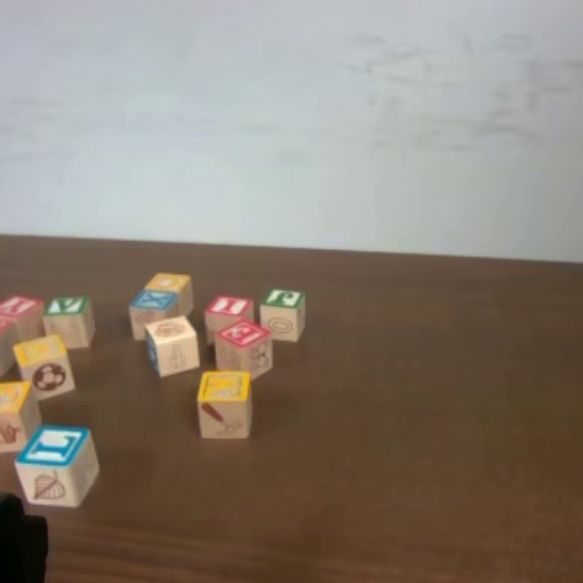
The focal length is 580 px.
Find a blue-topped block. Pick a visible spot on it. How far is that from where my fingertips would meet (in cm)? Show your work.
Where the fingertips would meet: pixel (311, 531), depth ~ 9.5 cm
Blue-topped block: pixel (57, 457), depth ~ 30.6 cm
Forward = object depth - fingertip depth = 30.6 - 9.5 = 21.1 cm
Right of the fingertips ~ -13.5 cm
Down from the fingertips ~ 3.9 cm
Distance = sqrt(forward**2 + right**2 + down**2) = sqrt(21.1**2 + (-13.5)**2 + 3.9**2) = 25.4 cm
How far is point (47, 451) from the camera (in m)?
0.309
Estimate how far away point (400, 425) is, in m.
0.380
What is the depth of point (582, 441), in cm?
37.0
